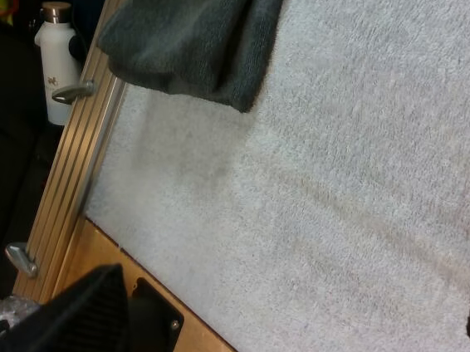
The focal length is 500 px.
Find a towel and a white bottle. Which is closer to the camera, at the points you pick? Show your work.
Towel: pixel (194, 36), depth ≈ 46.0 cm
White bottle: pixel (61, 70), depth ≈ 87.2 cm
Comparison: 46.0 < 87.2
Closer: towel
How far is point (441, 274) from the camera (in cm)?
33.0
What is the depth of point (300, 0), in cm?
42.9
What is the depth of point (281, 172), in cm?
42.7
